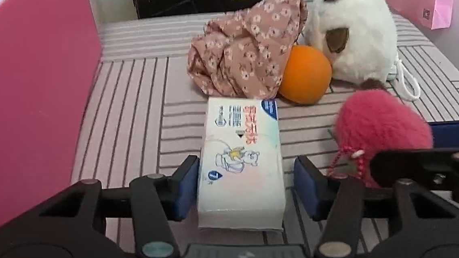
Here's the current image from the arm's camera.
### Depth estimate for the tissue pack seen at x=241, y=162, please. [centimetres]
Its depth is about 14.9 centimetres.

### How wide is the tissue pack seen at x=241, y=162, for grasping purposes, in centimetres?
4.1 centimetres or so.

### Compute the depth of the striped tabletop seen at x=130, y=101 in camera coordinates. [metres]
About 0.211 metres.

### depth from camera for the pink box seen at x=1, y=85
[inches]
Around 3.8 inches.

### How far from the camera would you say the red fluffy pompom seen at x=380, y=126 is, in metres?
0.135 metres, roughly.

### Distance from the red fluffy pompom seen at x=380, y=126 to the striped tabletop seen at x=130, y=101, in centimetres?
They're about 16.8 centimetres apart.

